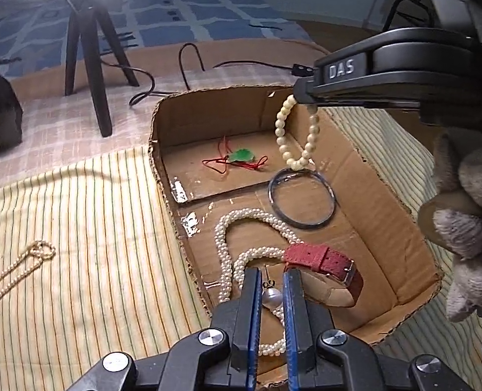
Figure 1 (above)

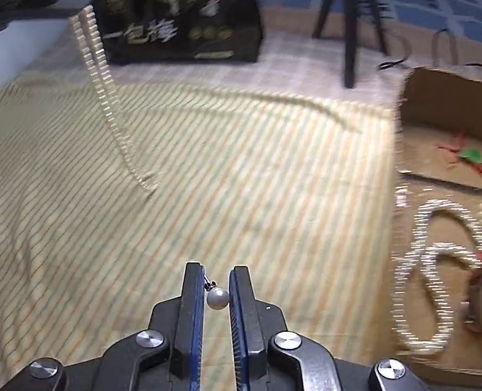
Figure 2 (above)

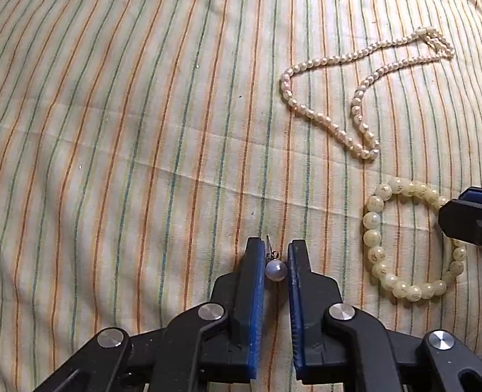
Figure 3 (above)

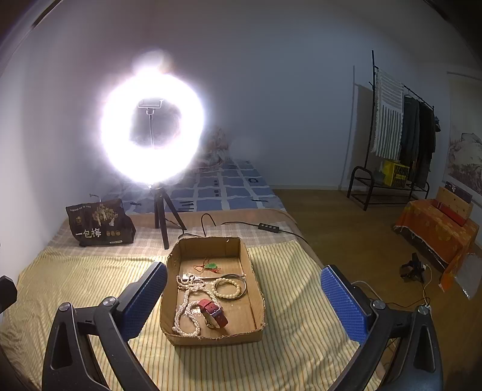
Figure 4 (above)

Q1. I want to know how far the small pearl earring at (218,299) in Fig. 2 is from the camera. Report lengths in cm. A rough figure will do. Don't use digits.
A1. Twelve centimetres.

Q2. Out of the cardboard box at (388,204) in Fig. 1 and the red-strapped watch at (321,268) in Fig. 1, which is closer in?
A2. The red-strapped watch.

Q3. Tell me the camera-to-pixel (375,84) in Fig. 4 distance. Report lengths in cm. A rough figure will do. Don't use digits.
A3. One hundred fourteen centimetres.

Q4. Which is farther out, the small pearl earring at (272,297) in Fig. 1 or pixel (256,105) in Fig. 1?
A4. Pixel (256,105) in Fig. 1.

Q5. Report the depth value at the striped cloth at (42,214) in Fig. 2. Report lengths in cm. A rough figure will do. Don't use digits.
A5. Twenty-nine centimetres.

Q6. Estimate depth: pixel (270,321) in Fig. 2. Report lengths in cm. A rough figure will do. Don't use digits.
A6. Nine centimetres.

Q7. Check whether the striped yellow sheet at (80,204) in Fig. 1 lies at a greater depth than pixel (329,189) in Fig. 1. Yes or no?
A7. No.

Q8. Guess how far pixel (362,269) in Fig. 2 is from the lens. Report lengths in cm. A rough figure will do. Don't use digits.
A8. Twenty-three centimetres.

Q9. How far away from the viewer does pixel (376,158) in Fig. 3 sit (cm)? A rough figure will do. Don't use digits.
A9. Fourteen centimetres.

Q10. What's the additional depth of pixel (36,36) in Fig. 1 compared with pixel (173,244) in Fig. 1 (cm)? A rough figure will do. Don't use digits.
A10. Twenty-nine centimetres.

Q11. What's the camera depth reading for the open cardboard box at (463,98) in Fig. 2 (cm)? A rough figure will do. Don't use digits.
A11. Twenty-seven centimetres.

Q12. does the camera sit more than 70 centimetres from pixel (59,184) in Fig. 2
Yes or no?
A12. No.

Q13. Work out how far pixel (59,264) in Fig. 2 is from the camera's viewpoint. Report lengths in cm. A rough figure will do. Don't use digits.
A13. Twenty-six centimetres.

